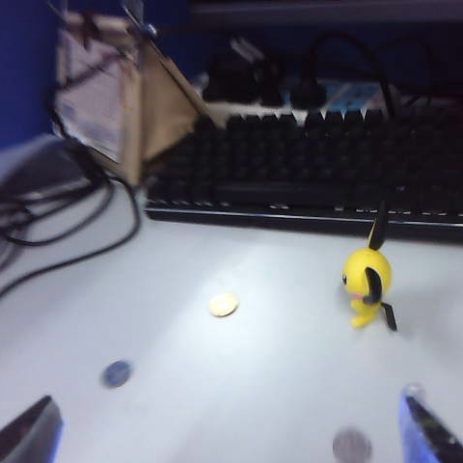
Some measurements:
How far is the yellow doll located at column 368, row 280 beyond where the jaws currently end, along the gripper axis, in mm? 129 millimeters
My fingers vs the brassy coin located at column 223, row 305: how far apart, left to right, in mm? left by 27 millimeters
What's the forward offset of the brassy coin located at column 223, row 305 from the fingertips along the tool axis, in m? 0.174 meters
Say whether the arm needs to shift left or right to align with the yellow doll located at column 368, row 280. right
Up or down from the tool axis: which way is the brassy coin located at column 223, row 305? down
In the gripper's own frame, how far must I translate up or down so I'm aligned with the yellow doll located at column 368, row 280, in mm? down by 66 millimeters
